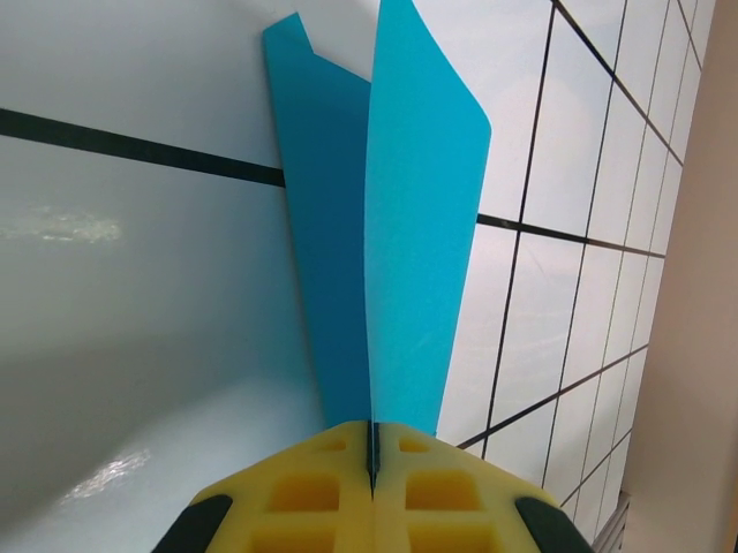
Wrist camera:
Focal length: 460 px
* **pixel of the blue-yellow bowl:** not in view
* **axial distance tip to the paper plane at <421, 230> (cm):** 6.1
